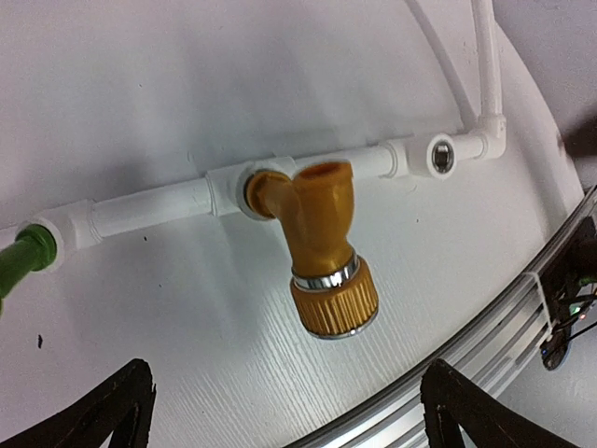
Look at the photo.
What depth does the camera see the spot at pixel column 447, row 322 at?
27.1 cm

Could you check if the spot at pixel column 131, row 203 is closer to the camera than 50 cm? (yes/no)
yes

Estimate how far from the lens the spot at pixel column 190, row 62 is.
25.7 cm

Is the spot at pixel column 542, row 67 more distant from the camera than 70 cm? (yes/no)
no

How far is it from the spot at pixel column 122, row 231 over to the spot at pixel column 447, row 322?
29.4 cm

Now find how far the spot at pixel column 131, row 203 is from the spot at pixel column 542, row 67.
64.2 cm

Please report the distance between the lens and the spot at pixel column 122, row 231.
20.6 cm

